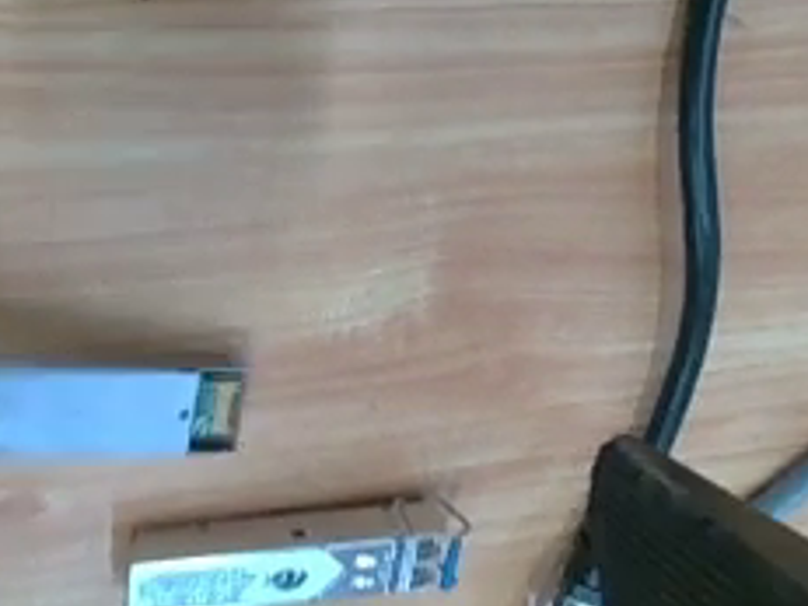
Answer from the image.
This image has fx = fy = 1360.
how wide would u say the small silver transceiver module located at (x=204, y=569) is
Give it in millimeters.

Somewhere near 16 mm.

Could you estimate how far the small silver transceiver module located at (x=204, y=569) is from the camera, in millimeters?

Somewhere near 222 mm.

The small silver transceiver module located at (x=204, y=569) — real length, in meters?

Around 0.058 m long.

